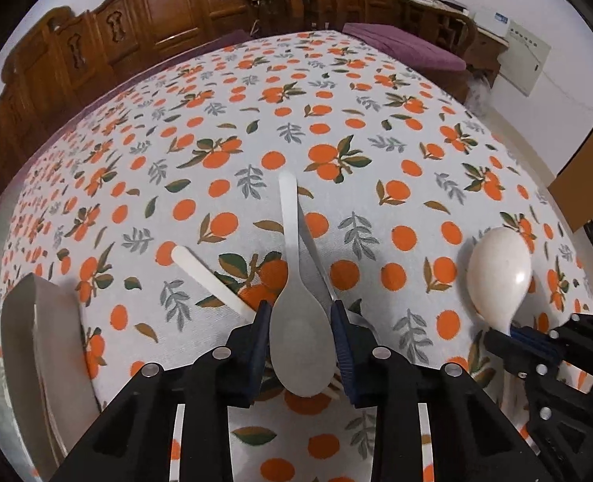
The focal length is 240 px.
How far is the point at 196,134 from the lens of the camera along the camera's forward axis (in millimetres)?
231

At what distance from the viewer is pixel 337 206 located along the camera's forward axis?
0.588 ft

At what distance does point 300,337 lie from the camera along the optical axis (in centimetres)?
12.7

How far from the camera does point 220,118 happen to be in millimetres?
242

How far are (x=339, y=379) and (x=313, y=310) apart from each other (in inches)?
1.81

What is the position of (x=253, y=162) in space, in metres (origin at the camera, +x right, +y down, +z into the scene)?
(-0.038, -0.069, 0.204)

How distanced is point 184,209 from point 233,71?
27.5 cm

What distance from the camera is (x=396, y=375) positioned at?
64 millimetres

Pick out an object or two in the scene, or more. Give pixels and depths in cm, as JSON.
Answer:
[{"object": "matte grey spoon", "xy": [300, 325], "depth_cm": 13.0}, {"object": "glossy cream-white spoon", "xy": [500, 273], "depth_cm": 10.3}]

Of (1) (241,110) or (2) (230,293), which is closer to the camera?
(2) (230,293)

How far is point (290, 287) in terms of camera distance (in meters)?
0.14

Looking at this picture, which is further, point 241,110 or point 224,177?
point 241,110

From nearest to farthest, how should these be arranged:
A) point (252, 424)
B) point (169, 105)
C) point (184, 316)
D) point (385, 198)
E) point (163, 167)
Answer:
point (252, 424) → point (184, 316) → point (385, 198) → point (163, 167) → point (169, 105)

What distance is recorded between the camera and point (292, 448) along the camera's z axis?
106 mm

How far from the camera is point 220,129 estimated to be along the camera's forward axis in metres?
0.23

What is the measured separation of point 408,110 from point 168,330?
1.085 feet

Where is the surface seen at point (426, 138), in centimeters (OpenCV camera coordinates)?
(13.9, -11.1, 21.6)

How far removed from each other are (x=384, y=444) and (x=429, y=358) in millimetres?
110
